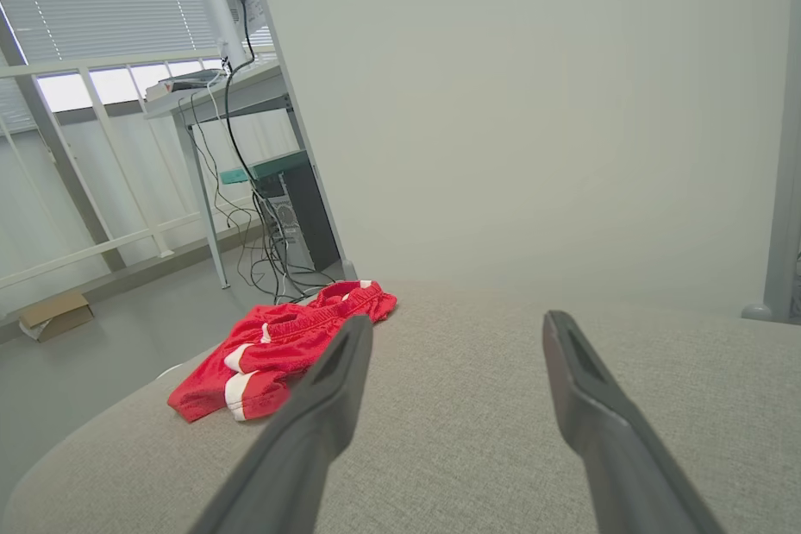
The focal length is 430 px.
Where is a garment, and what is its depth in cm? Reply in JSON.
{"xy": [273, 347], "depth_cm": 39.0}
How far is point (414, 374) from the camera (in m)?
0.365
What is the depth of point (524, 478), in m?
0.247
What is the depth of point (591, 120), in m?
0.634
